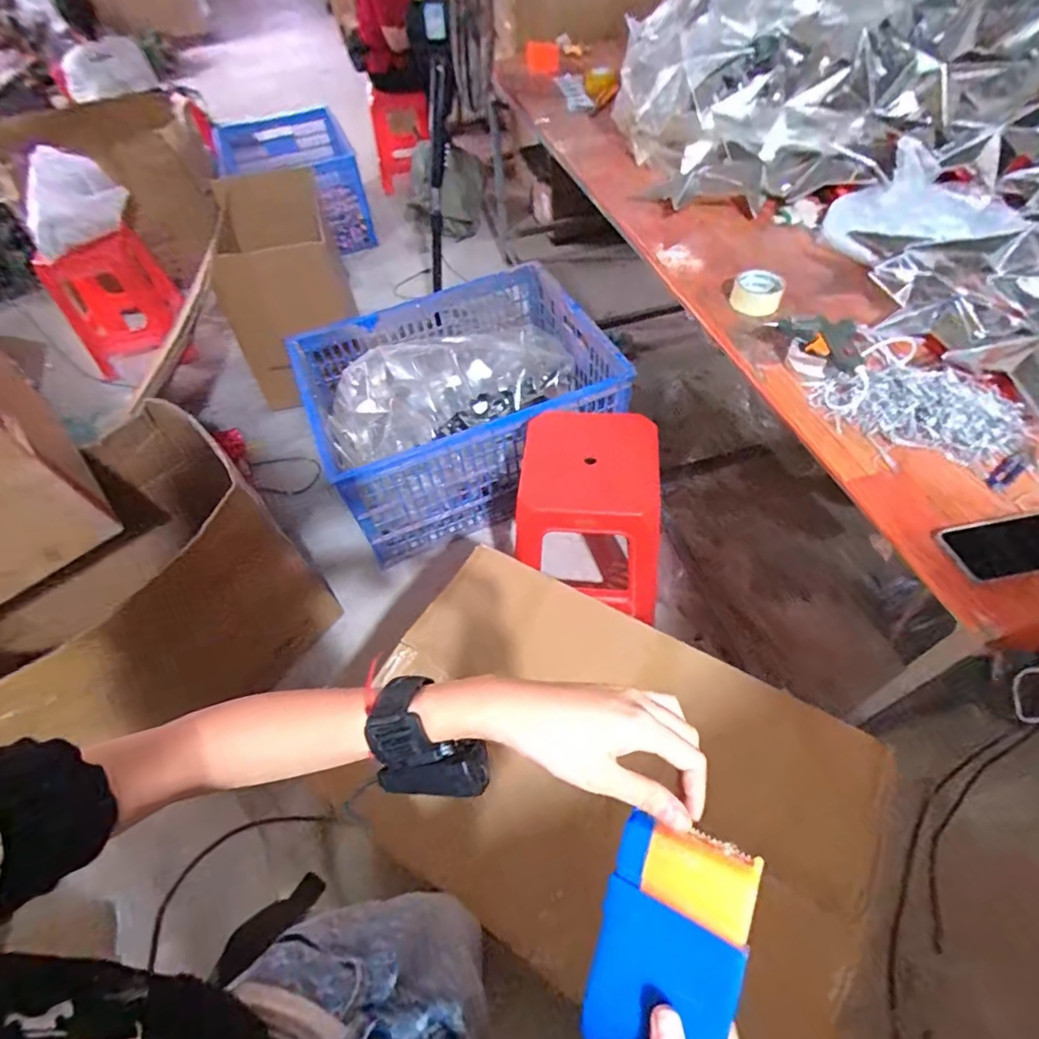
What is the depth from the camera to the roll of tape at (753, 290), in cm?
101.0
